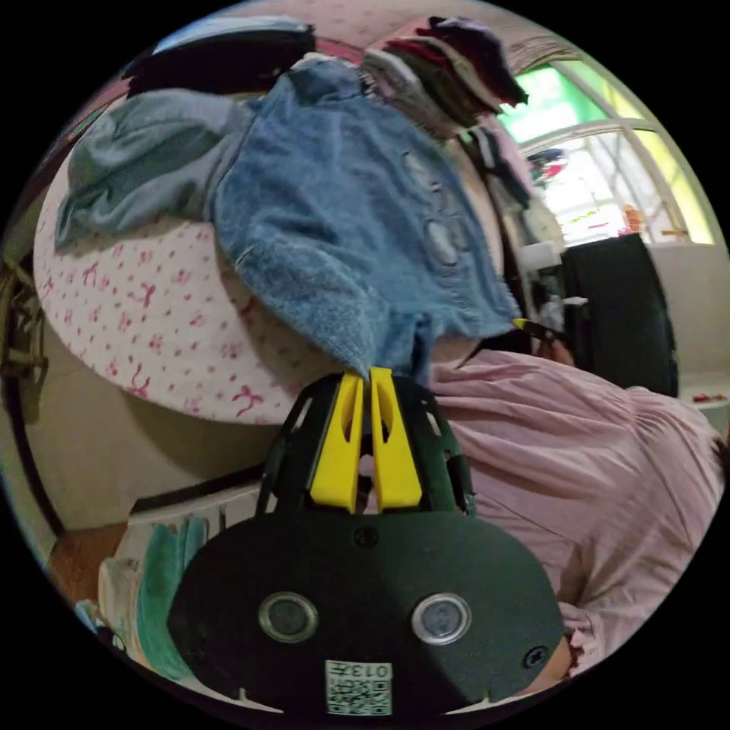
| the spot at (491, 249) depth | 21.6 inches |
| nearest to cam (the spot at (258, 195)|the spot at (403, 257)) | the spot at (258, 195) |
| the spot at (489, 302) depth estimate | 18.4 inches |
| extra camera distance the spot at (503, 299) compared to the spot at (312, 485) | 16.9 inches |
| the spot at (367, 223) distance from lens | 10.7 inches |
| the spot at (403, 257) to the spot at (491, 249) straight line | 17.8 inches |
